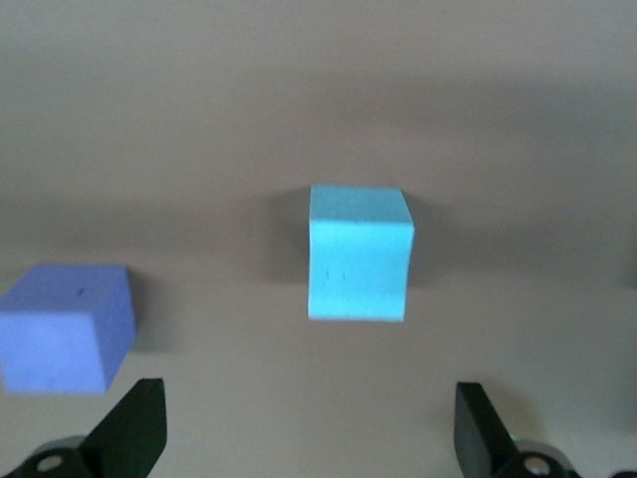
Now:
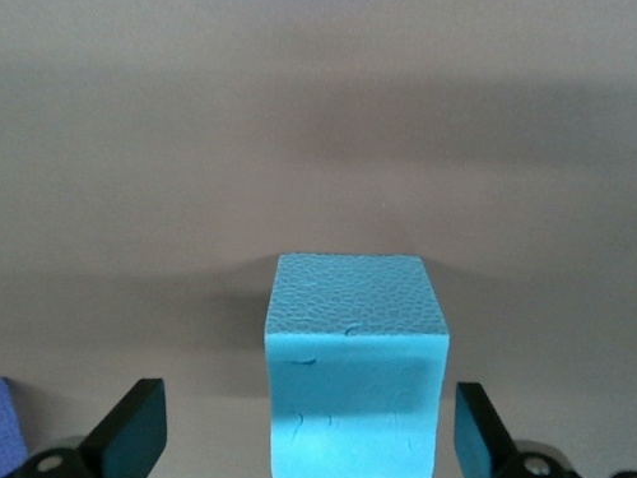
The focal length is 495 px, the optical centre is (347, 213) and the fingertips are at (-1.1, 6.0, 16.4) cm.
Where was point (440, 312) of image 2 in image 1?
[411, 219]
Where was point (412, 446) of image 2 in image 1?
[392, 295]
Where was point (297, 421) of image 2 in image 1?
[325, 275]
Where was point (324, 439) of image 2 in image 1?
[341, 288]
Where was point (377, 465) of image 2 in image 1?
[371, 307]
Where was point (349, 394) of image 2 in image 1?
[357, 260]
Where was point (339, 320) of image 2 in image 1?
[351, 216]
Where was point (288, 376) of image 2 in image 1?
[322, 246]
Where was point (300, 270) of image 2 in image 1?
[325, 194]
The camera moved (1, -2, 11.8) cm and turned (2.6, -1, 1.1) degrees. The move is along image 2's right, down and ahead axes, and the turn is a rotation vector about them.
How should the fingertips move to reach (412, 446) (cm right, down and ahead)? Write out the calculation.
In image 1: (392, 295)
Lens distortion: small
Without the rotation = (392, 295) rotated by (-2.6, 1, -1.1) degrees = (403, 317)
Shift in y = 317 - 446 = -129 px
Pixels from centre = 317 - 213 = 104 px
Depth = (focal length * move down - pixels from centre * move ahead) / shift = (495 * (-2) - 104 * 11.8) / (-129) = (-990 - 1227.2) / (-129) = -2217.2 / (-129) = 17.2 cm
Right of the camera = (x - centre x) * depth / focal length = (412 - 347) * 17.2 / 495 = 2.3 cm
Down from the camera = (y - centre y) * depth / focal length = (446 - 213) * 17.2 / 495 = 8.1 cm
Offset = (right, down, depth) - fingertips = (2.3, 8.1, 17.2) - (-1.1, 6.0, 16.4) = (3.4, 2.1, 0.8) cm
Is that point where the fingertips would close? no
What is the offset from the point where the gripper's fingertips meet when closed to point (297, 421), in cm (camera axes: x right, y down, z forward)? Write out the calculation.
In image 1: (325, 275)
Lens distortion: small
Without the rotation = (325, 275) rotated by (-2.6, 1, -1.1) degrees = (335, 298)
Shift in y = 298 - 421 = -123 px
Pixels from centre = 298 - 213 = 85 px
Depth = (focal length * move down - pixels from centre * move ahead) / shift = (495 * (-2) - 85 * 11.8) / (-123) = (-990 - 1003) / (-123) = -1993 / (-123) = 16.2 cm
Right of the camera = (x - centre x) * depth / focal length = (297 - 347) * 16.2 / 495 = -1.6 cm
Down from the camera = (y - centre y) * depth / focal length = (421 - 213) * 16.2 / 495 = 6.8 cm
Offset = (right, down, depth) - fingertips = (-1.6, 6.8, 16.2) - (-1.1, 6.0, 16.4) = (-0.5, 0.8, -0.2) cm
Is that point where the fingertips would close? yes
